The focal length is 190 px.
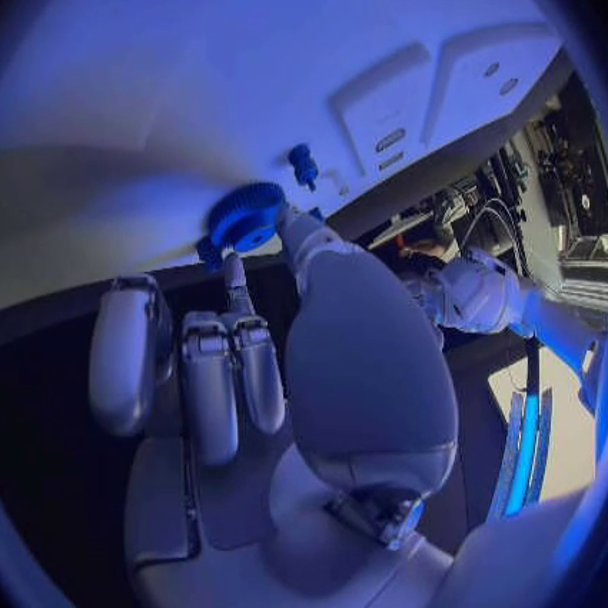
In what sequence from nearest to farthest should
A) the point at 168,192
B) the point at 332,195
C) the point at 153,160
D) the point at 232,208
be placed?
the point at 153,160 → the point at 168,192 → the point at 232,208 → the point at 332,195

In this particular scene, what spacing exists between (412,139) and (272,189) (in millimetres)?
122

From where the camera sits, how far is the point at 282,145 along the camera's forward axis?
0.089 meters

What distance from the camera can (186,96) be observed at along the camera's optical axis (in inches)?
1.58

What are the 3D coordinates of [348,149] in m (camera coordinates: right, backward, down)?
(0.033, -0.118, -0.087)

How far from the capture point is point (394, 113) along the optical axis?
0.277ft

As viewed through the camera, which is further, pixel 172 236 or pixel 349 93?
pixel 172 236

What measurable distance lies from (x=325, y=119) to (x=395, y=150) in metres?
0.084

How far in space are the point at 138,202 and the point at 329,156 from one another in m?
0.120

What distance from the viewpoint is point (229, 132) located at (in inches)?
2.54

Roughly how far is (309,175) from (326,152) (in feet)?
0.090

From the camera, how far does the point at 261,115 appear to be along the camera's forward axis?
0.211ft

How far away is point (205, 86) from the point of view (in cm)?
4.1

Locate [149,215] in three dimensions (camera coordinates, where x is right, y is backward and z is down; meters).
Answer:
(-0.082, -0.078, -0.038)

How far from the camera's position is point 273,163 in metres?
0.101

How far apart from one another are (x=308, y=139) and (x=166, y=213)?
0.289 feet

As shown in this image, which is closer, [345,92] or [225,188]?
[345,92]

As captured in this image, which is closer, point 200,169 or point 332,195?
point 200,169

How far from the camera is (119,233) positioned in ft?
0.236

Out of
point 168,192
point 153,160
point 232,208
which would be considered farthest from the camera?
point 232,208

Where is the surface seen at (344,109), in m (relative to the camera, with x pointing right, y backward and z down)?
(0.021, -0.073, -0.075)

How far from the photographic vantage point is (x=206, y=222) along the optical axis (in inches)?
4.71

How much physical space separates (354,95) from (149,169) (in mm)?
96
